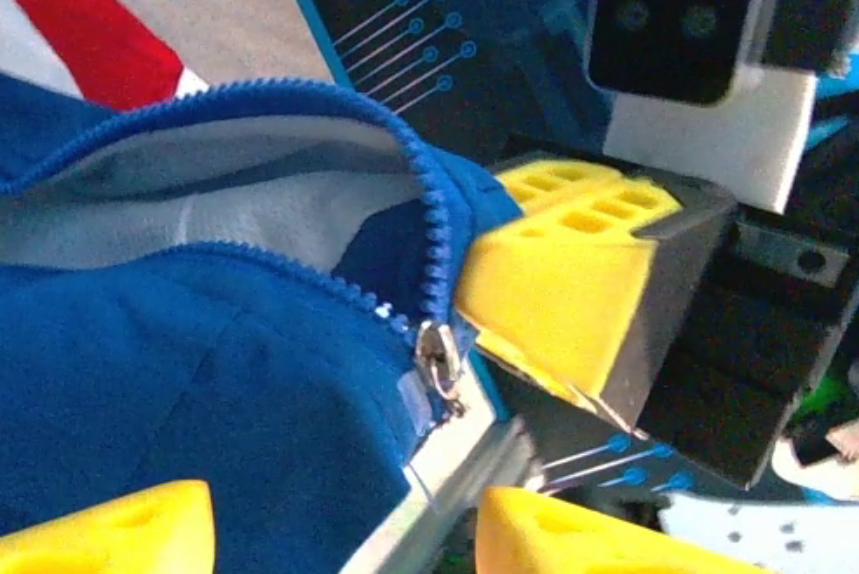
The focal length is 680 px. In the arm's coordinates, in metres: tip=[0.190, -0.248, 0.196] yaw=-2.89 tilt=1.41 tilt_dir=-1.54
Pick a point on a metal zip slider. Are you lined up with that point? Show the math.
Metal zip slider: pixel (438, 362)
Where the gripper would land if lowered straight down: below the picture
Gap right in the picture ≈ 0.017 m
Gap up in the picture ≈ 0.036 m
Picture right, in the arm's axes = (cos(yaw), sin(yaw)) = (cos(-2.89), sin(-2.89)) = (-0.969, -0.249)
Picture up, in the arm's axes = (-sin(yaw), cos(yaw)) = (0.249, -0.969)
Move = gap right × picture right + gap up × picture up = 0.017 × (-0.969, -0.249) + 0.036 × (0.249, -0.969) = (-0.008, -0.039) m
Target = tip + move = (0.190, -0.248) + (-0.008, -0.039) = (0.182, -0.287) m
Distance to move = √((-0.008)² + (-0.039)²) = 0.040 m
Lined up (within 0.02 m)? 0.040 ≥ 0.02, so no
